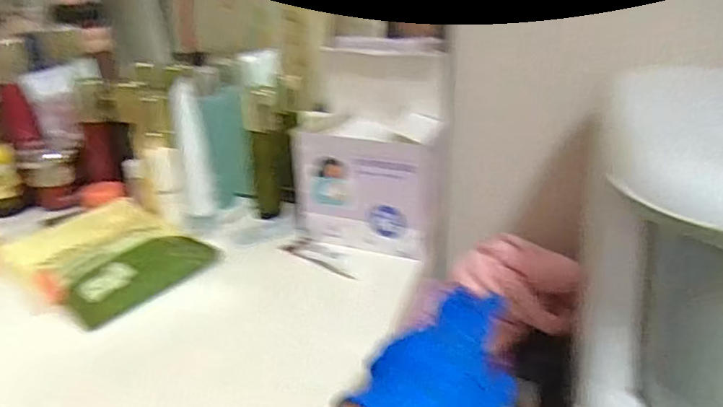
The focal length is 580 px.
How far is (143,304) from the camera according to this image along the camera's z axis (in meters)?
0.547

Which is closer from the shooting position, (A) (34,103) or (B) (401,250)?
(B) (401,250)

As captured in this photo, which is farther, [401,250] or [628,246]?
[401,250]

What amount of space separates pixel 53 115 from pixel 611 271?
697 millimetres

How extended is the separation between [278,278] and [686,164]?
375 millimetres

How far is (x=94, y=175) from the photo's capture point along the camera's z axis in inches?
29.69

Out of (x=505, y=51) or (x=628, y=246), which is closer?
(x=628, y=246)

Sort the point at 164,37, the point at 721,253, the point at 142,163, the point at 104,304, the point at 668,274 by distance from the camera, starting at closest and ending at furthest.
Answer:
the point at 721,253 → the point at 668,274 → the point at 104,304 → the point at 142,163 → the point at 164,37

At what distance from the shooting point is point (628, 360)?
39.5 centimetres

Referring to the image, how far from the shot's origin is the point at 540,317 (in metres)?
0.540

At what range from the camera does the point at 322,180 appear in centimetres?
62.3

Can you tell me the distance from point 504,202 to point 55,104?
0.579 meters

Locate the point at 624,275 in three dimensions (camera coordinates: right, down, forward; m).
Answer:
(0.170, 0.046, 0.375)

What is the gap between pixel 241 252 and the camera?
0.625 meters

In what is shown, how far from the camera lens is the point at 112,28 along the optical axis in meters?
1.078

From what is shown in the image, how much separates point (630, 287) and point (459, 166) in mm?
320

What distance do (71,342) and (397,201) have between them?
13.04 inches

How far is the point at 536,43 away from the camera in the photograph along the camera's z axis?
2.010 feet

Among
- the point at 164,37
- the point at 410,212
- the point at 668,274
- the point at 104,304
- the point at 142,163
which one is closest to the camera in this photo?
the point at 668,274

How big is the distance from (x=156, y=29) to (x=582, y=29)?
834 millimetres

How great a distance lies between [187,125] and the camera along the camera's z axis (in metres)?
0.636

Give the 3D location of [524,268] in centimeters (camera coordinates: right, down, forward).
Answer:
(15.8, 6.2, 56.0)

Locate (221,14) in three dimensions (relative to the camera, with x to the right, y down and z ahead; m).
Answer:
(-0.282, -0.381, 1.171)
